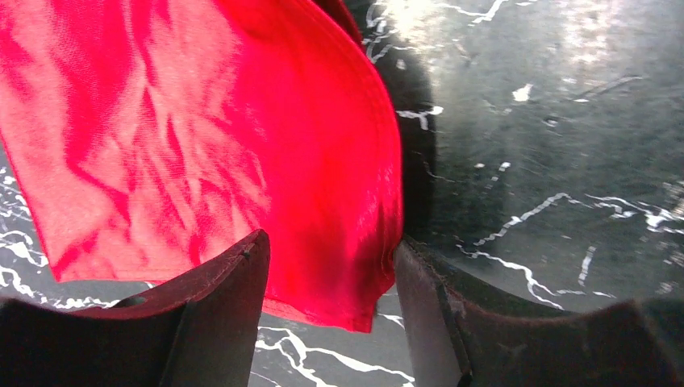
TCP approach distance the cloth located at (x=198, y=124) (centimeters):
5
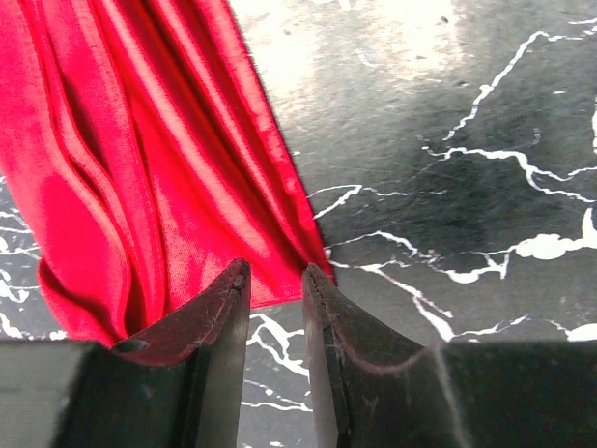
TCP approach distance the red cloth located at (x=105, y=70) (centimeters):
8
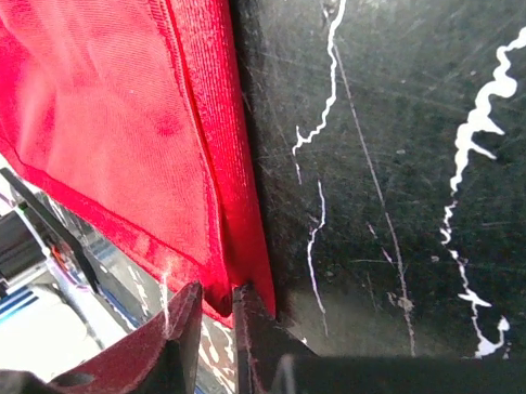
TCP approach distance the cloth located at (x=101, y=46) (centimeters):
5
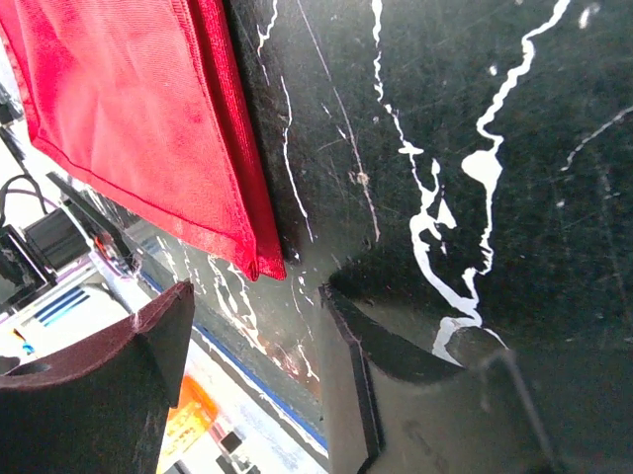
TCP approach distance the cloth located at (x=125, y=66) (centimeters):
7
